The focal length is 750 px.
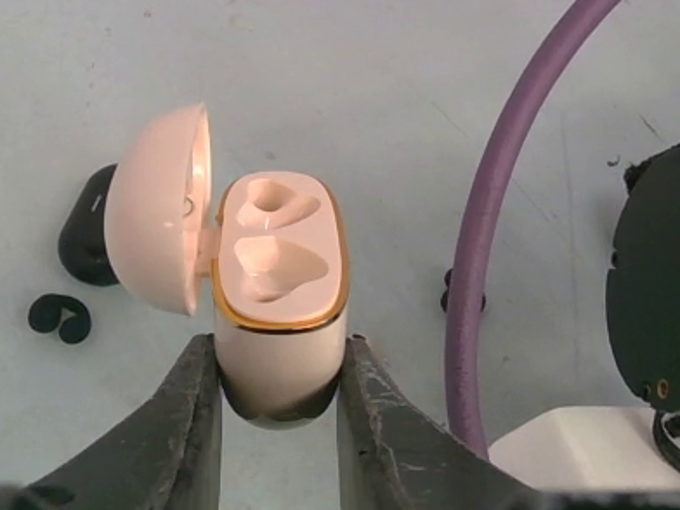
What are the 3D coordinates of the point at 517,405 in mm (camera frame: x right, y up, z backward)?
(80, -68, -343)

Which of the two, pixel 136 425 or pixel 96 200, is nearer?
pixel 136 425

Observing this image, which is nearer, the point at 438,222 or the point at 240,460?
the point at 240,460

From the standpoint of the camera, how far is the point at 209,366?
126 millimetres

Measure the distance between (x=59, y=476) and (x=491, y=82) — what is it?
0.43 metres

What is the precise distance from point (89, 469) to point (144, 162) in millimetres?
55

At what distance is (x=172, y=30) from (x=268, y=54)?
60 mm

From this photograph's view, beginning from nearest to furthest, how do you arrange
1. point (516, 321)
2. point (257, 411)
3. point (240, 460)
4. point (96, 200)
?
point (257, 411)
point (240, 460)
point (96, 200)
point (516, 321)

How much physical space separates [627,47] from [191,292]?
1.573 feet

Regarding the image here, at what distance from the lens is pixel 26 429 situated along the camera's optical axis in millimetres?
295

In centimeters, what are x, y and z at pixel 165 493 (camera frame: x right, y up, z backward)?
(-1.8, -2.4, -7.5)

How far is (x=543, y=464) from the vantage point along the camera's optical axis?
0.22m

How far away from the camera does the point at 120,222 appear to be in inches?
4.60

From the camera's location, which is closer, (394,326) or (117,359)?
(117,359)

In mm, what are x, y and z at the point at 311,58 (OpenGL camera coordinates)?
(-18, 120, -458)

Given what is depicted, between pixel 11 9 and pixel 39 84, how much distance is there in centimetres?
6.9

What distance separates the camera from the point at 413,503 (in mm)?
73

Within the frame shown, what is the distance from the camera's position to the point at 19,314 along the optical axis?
0.32 m

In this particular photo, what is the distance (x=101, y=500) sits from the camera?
0.07 m

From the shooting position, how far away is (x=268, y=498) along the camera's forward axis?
0.974 feet

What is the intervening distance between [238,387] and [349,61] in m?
0.37

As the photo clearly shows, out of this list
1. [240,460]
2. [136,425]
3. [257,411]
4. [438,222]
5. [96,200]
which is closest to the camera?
[136,425]

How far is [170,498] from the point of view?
75 mm
